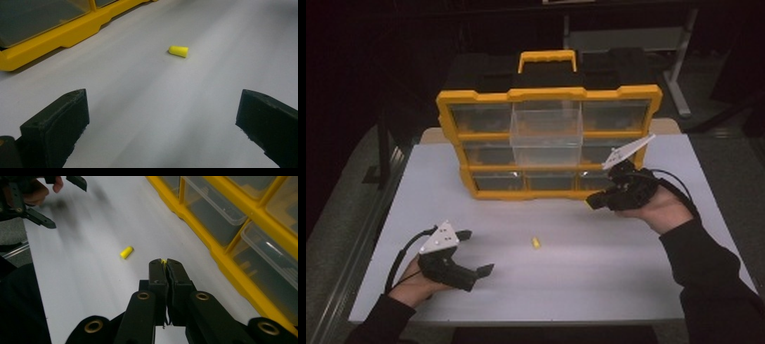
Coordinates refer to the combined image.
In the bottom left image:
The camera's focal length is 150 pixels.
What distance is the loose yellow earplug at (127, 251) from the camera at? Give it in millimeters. 267 millimeters
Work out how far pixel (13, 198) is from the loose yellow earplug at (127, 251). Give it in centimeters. 18.5 centimeters
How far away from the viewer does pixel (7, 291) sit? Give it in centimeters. 32.3 centimeters
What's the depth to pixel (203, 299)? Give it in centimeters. 6.7 centimeters
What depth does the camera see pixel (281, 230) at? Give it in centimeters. 13.0 centimeters
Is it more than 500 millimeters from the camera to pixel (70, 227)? no
